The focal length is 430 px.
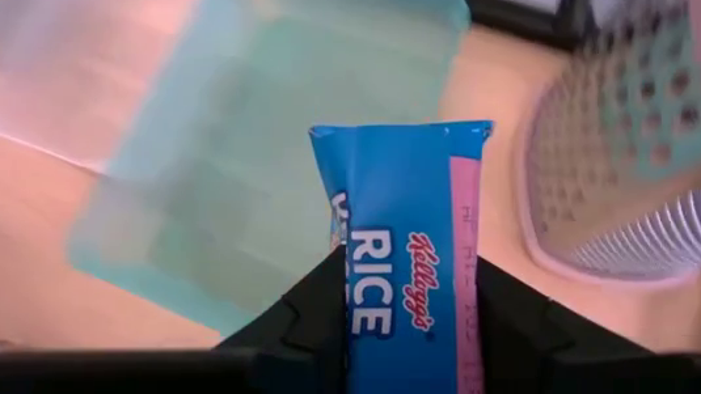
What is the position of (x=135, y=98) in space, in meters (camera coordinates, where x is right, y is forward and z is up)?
(-0.185, 0.372, 0.085)

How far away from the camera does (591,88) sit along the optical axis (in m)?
0.217

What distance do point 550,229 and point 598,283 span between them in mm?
55

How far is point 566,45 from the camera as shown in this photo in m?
0.313

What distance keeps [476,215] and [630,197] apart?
14.8cm

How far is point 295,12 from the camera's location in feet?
1.194

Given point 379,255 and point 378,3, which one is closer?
point 379,255

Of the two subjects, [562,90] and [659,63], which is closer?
[659,63]

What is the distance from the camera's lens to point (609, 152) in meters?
0.199

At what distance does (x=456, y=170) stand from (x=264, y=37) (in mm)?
328

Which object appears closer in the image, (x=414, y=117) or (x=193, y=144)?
(x=414, y=117)

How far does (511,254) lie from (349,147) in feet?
0.781

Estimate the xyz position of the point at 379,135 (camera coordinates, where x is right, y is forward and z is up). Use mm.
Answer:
(6, 89, 13)

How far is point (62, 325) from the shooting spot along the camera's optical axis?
0.327 metres

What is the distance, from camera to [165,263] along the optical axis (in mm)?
328

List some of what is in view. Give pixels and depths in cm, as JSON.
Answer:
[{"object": "box grater", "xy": [657, 130], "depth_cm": 16.5}]

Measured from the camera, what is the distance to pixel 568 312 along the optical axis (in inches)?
2.73

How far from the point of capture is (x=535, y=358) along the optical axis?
0.200 feet
